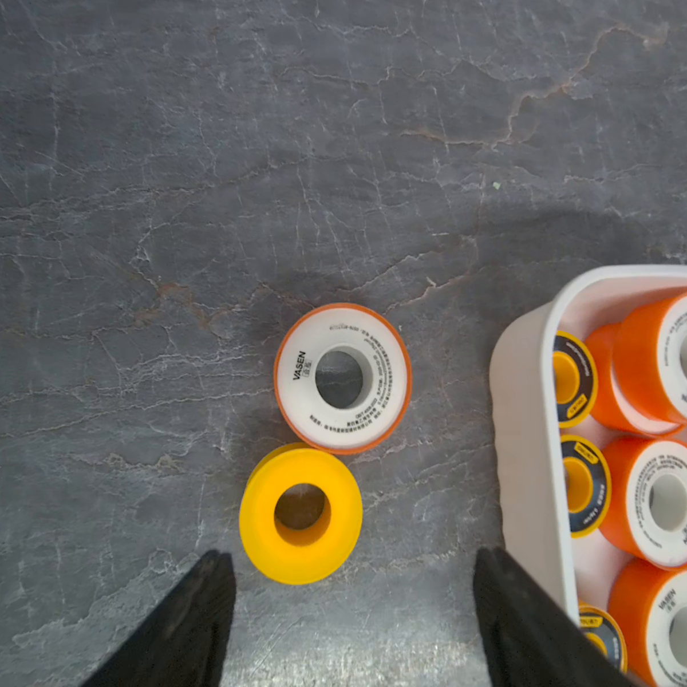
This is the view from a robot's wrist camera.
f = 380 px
Does the orange spool at (683, 349) sit sideways between the yellow black-faced spool at (572, 361) and the image's right edge?
Answer: Yes
To make the yellow black-faced spool at (572, 361) bump the orange spool at (683, 349) by a sideways shove, should the shove go leftward or rightward, as the camera sees it?
Answer: Rightward
